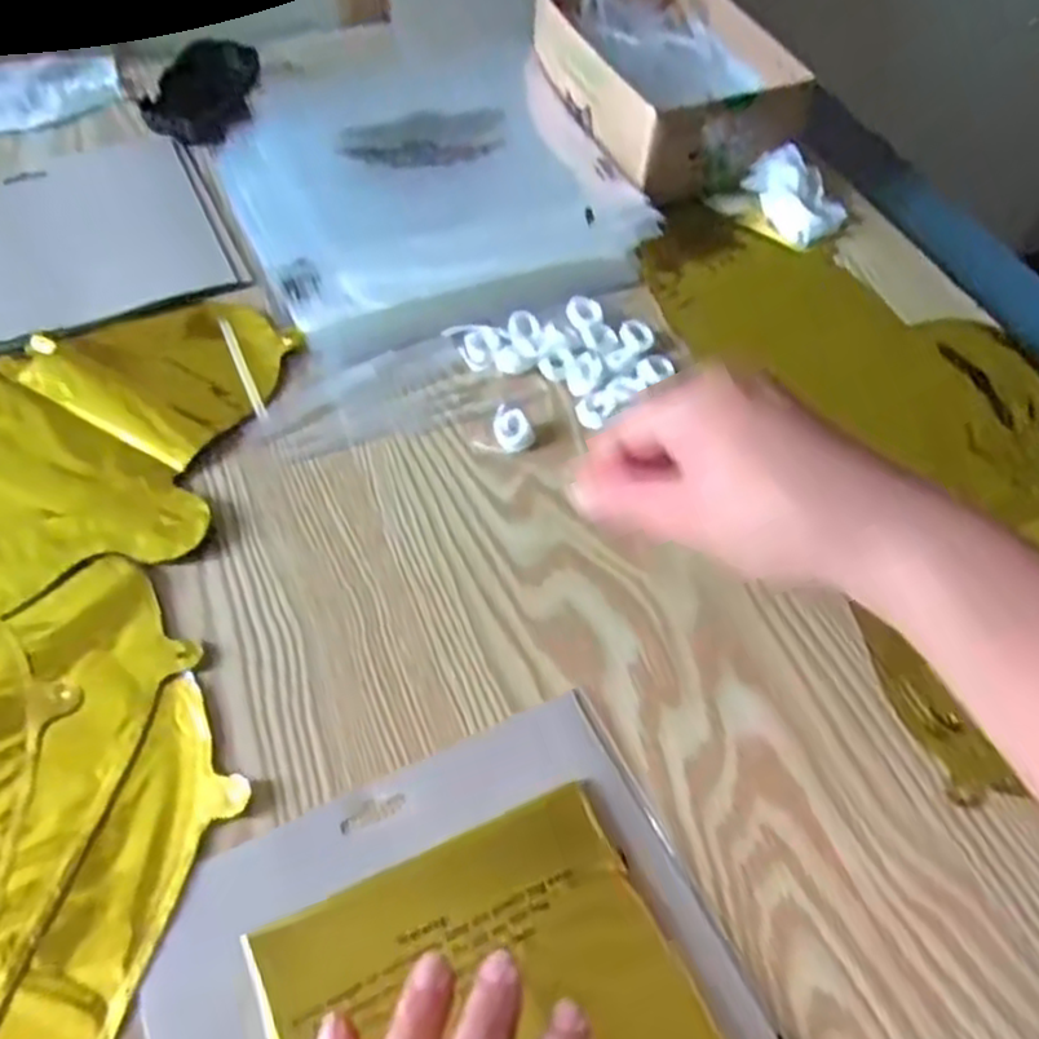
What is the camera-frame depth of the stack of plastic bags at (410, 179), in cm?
57.0
